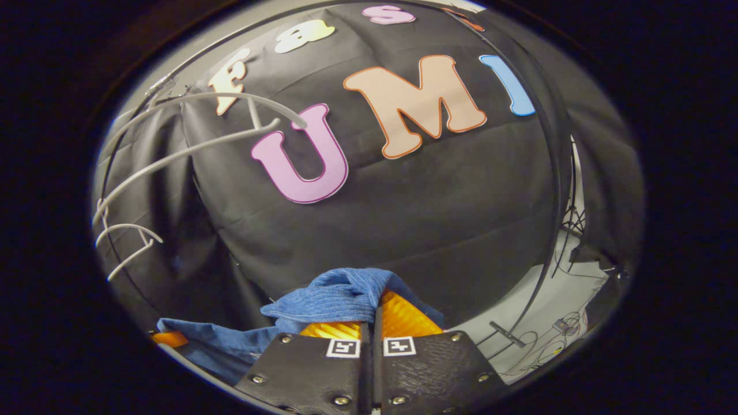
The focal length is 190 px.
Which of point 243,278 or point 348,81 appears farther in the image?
point 243,278

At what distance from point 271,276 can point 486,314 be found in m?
1.156

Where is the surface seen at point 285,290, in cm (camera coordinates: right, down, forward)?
(-35.2, 36.7, 63.7)

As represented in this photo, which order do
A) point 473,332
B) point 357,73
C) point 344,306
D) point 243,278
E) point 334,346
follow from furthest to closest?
point 473,332 → point 243,278 → point 357,73 → point 344,306 → point 334,346

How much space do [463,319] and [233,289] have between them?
111.4 cm

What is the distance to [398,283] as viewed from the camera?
0.453ft

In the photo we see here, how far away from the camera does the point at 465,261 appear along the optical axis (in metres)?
0.583

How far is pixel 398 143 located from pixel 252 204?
523 mm

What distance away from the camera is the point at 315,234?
1.848 ft

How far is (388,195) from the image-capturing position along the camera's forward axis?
52.0 cm

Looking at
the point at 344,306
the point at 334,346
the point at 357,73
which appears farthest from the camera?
the point at 357,73

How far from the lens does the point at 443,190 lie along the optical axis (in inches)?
19.76

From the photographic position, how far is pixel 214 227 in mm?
563

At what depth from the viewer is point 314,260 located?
591 mm

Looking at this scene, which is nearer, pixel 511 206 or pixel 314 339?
pixel 314 339

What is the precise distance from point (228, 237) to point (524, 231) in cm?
117.9

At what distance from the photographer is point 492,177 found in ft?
1.541

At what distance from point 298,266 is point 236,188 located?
391 millimetres

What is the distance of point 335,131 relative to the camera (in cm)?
45.8

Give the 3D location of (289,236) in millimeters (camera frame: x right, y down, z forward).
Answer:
(-269, 92, 568)

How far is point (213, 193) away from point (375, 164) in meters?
0.651

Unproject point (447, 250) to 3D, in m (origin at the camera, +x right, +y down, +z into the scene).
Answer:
(0.255, 0.146, 0.569)
